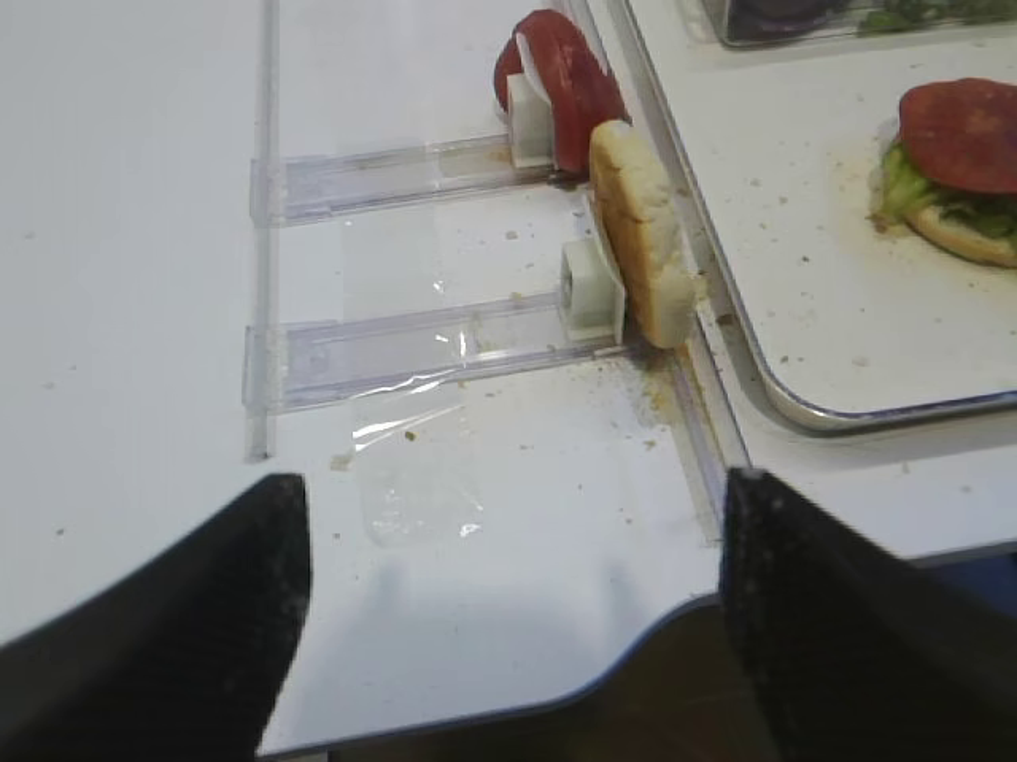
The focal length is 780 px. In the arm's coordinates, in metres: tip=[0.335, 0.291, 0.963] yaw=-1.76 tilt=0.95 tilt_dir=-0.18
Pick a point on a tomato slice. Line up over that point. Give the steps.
Tomato slice: pixel (957, 135)
Going straight down, the gripper lands at: (520, 693)
Gap right in the image: about 0.190 m
Gap up in the image: about 0.209 m
Image right, in the arm's axes = (cos(yaw), sin(yaw)) = (cos(-1.76), sin(-1.76)) = (-0.188, -0.982)
Image up, in the arm's axes = (-sin(yaw), cos(yaw)) = (0.982, -0.188)
Move = gap right * image right + gap up * image up = 0.190 * (-0.188, -0.982) + 0.209 * (0.982, -0.188) = (0.170, -0.226) m
Target = tip + move = (0.335, 0.291) + (0.170, -0.226) = (0.505, 0.065) m
Length of the move = sqrt(0.170^2 + (-0.226)^2) = 0.283 m
Lined up before the move (within 0.02 m)? 0.283 >= 0.02, so no
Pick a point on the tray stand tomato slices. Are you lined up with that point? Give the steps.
Tray stand tomato slices: pixel (556, 72)
Going straight down, the gripper lands at: (520, 693)
Gap right in the image: about 0.021 m
Gap up in the image: about 0.236 m
Image right, in the arm's axes = (cos(yaw), sin(yaw)) = (cos(-1.76), sin(-1.76)) = (-0.188, -0.982)
Image up, in the arm's axes = (-sin(yaw), cos(yaw)) = (0.982, -0.188)
Move = gap right * image right + gap up * image up = 0.021 * (-0.188, -0.982) + 0.236 * (0.982, -0.188) = (0.228, -0.065) m
Target = tip + move = (0.335, 0.291) + (0.228, -0.065) = (0.563, 0.226) m
Length of the move = sqrt(0.228^2 + (-0.065)^2) = 0.237 m
Lined up (within 0.02 m)? 0.237 >= 0.02, so no
